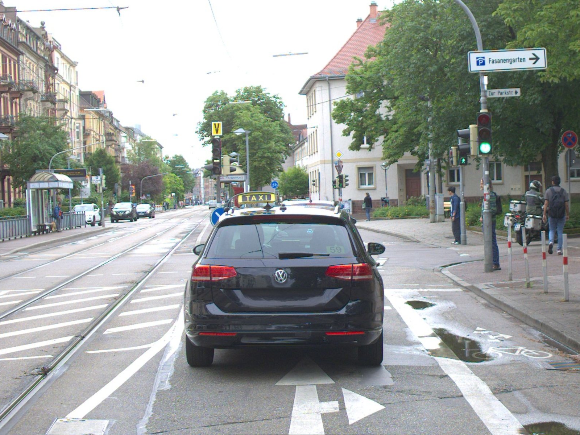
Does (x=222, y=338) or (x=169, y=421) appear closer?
(x=169, y=421)

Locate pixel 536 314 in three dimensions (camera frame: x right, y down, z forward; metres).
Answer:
(3.13, 1.23, 15.73)

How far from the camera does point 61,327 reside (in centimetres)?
1526

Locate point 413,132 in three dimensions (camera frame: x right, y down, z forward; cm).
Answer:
(712, -484, 7153)

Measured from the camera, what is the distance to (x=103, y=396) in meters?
9.75

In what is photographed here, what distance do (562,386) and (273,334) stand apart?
2.58 meters

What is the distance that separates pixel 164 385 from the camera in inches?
415

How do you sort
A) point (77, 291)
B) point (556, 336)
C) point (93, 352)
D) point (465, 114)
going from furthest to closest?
point (465, 114), point (77, 291), point (556, 336), point (93, 352)

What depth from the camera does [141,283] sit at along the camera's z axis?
76.5 ft

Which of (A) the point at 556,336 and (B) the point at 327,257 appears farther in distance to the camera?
(A) the point at 556,336

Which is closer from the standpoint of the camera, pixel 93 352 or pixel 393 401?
pixel 393 401

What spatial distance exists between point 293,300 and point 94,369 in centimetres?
224

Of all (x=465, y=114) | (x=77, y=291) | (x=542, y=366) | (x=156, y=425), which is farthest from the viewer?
(x=465, y=114)

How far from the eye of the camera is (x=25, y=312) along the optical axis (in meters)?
17.6

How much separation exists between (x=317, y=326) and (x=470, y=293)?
411 inches

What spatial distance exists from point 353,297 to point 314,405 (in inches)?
43.4

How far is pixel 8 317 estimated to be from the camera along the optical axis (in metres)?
17.0

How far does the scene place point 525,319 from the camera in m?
16.1

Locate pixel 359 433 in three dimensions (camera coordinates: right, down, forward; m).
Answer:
(0.47, 1.45, 8.42)

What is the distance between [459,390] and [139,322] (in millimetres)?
6390

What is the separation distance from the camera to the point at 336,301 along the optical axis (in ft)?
33.2

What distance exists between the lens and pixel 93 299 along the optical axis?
1967 cm

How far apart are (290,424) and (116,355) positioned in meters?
4.06
